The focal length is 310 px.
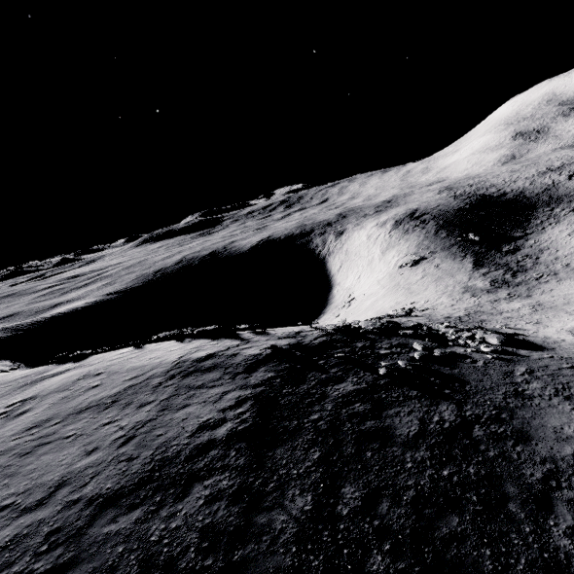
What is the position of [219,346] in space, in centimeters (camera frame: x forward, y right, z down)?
(1791, -392, 344)

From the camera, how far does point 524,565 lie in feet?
22.1

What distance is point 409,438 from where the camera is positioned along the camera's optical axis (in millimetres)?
10276

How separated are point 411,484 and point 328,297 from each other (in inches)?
2613

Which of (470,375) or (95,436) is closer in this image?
(95,436)

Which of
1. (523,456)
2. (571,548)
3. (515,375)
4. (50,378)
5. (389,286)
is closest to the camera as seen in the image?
(571,548)

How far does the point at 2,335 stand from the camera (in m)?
55.8

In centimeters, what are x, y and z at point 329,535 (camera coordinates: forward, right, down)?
(750, 98, 582)

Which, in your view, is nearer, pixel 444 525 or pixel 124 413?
pixel 444 525

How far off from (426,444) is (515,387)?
6.02 meters

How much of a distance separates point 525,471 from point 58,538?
12.5 m

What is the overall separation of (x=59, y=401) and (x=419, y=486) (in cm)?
1545

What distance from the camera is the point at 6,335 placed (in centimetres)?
5600

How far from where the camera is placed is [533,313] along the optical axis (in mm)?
27923

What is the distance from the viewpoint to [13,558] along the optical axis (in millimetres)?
7604

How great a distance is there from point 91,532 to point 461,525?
9.08 metres

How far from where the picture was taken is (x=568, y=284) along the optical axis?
122 feet

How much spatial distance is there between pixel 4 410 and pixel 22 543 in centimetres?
1004

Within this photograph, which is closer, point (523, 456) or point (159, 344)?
point (523, 456)

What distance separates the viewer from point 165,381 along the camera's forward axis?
570 inches

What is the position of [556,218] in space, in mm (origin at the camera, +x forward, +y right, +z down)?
(56525, 47625, -12207)

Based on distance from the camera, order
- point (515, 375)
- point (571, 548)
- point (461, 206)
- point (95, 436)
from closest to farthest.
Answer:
point (571, 548) < point (95, 436) < point (515, 375) < point (461, 206)

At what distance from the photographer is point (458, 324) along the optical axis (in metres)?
23.1
